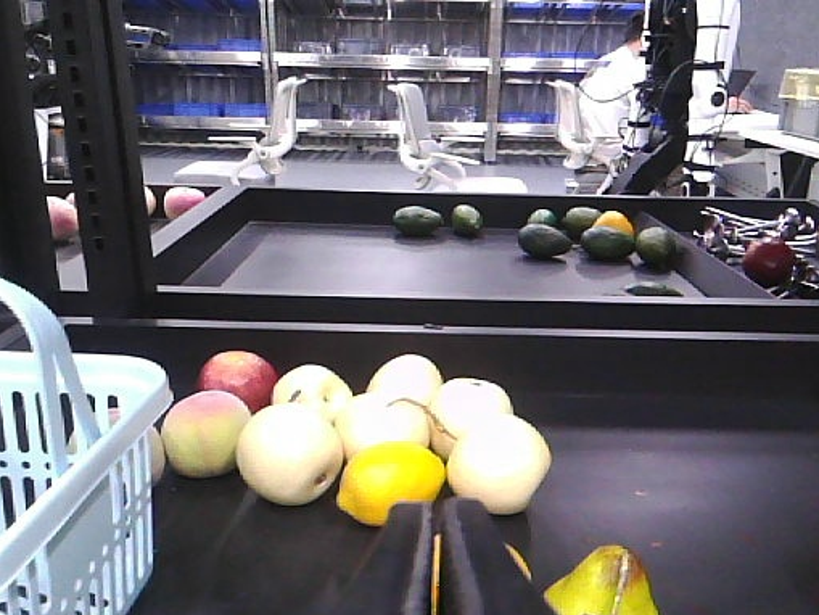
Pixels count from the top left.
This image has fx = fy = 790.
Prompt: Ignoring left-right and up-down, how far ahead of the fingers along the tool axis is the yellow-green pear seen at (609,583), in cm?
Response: Around 26.9 cm forward.

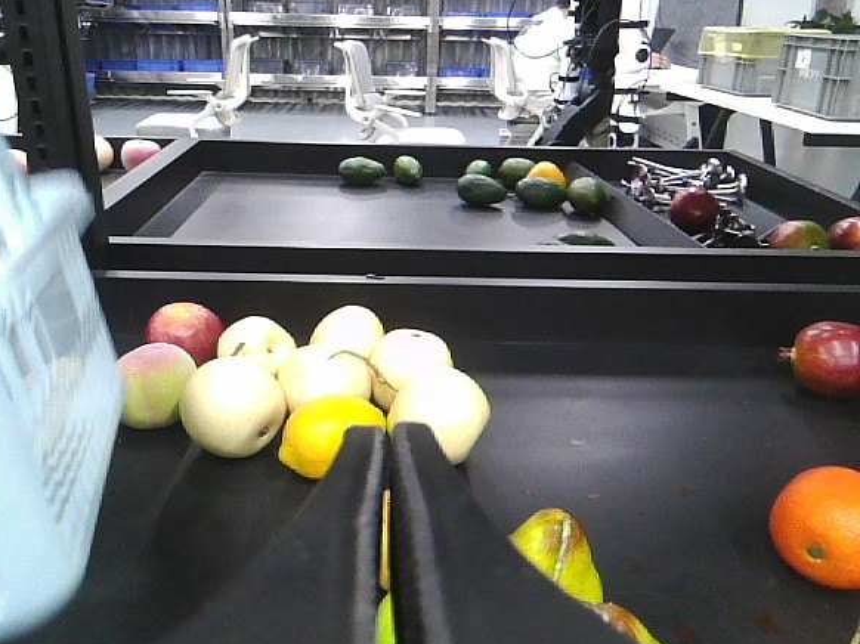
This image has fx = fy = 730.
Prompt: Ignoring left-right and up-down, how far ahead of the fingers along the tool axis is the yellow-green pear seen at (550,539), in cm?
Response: Around 23.1 cm forward.

